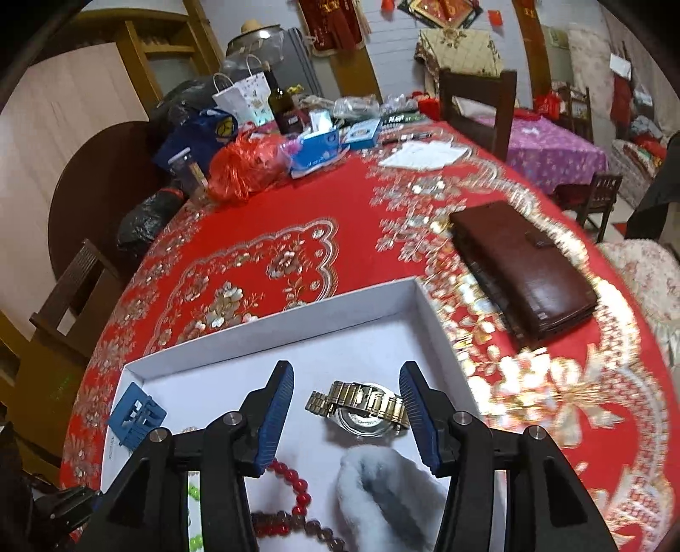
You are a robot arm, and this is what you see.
which is deeper the point at (220, 161) or the point at (347, 495)
point at (220, 161)

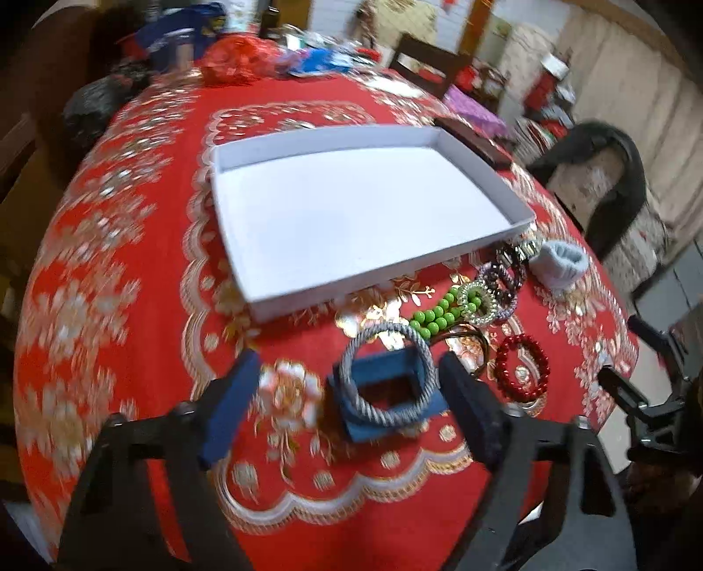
which is deeper the point at (436, 311) or the point at (567, 207)
point at (567, 207)

